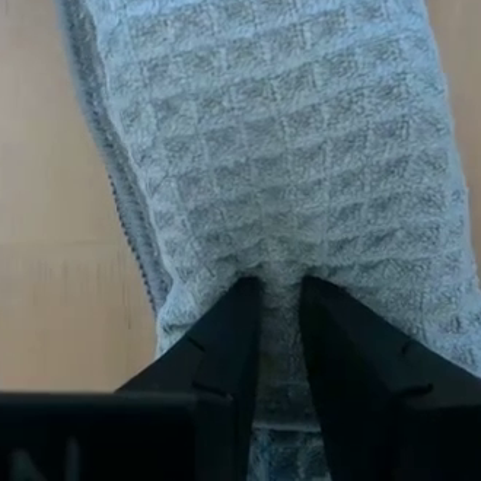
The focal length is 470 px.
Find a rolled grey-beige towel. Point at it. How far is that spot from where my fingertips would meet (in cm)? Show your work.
Where the fingertips would meet: at (281, 305), depth ≈ 11.0 cm
Rolled grey-beige towel: at (276, 146), depth ≈ 9.4 cm
Forward = object depth - fingertip depth = 9.4 - 11.0 = -1.6 cm
Right of the fingertips ≈ -0.2 cm
Down from the fingertips ≈ -3.4 cm
Straight-line distance = √(forward² + right² + down²) = √((-1.6)² + (-0.2)² + (-3.4)²) = 3.8 cm
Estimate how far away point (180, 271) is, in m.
0.099
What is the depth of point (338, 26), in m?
0.092
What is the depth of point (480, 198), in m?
0.097
